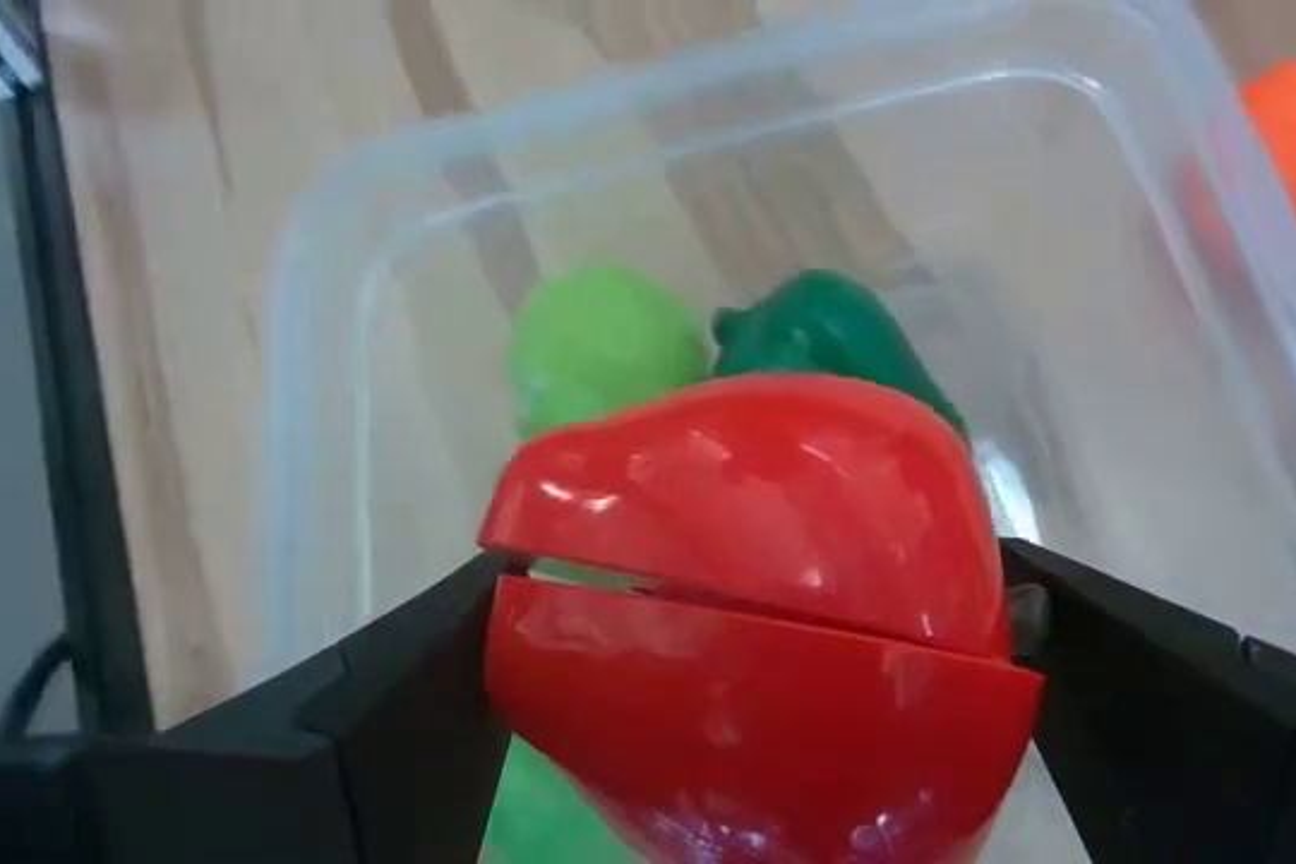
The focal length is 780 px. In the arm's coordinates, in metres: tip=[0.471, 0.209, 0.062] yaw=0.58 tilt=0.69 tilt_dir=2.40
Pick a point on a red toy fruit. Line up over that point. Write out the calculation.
Red toy fruit: at (754, 610)
Where the gripper would land: (762, 570)
Gap right in the image ≈ 0.003 m
Gap up in the image ≈ -0.008 m
Image right, in the arm's axes = (cos(yaw), sin(yaw)) = (cos(0.58), sin(0.58)) = (0.836, 0.548)
Image up, in the arm's axes = (-sin(yaw), cos(yaw)) = (-0.548, 0.836)
Move = gap right * image right + gap up * image up = 0.003 * (0.836, 0.548) + (-0.008) * (-0.548, 0.836) = (0.007, -0.005) m
Goal = tip + move = (0.471, 0.209) + (0.007, -0.005) = (0.478, 0.204) m
Distance to move = sqrt(0.007^2 + (-0.005)^2) = 0.009 m
Already lined up (within 0.02 m)? 0.009 < 0.02, so yes
